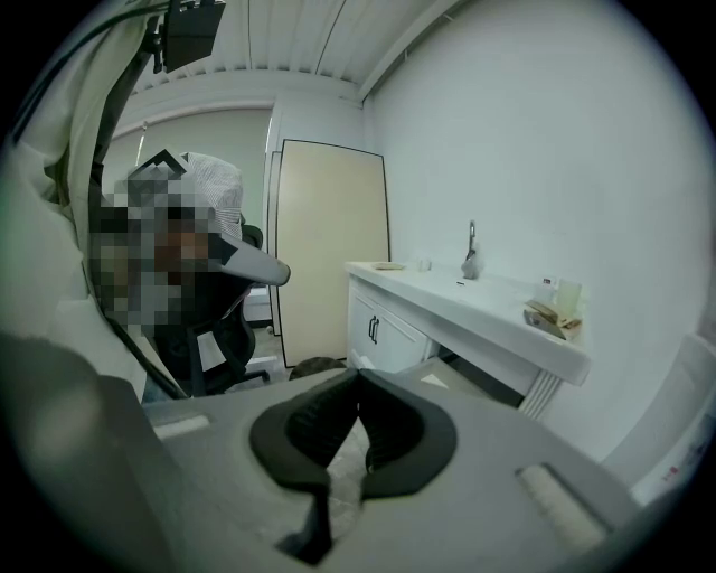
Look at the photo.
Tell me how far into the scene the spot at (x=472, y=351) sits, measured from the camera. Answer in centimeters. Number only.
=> 33.4
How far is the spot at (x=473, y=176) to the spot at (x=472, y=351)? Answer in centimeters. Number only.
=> 82.8
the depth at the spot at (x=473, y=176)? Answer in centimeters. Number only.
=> 66.4
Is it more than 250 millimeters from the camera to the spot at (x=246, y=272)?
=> no
